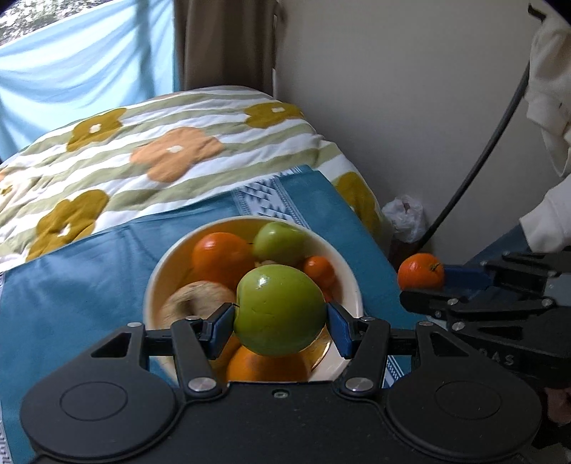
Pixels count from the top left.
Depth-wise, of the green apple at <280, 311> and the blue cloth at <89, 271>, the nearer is the green apple.
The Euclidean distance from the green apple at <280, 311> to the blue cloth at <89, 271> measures 275 millimeters.
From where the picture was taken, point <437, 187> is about 702 millimeters away.
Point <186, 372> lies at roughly 67 millimeters from the camera.
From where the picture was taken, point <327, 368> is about 212 millimeters away.
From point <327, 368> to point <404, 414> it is 178 millimeters.
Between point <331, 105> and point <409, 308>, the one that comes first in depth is point <409, 308>.
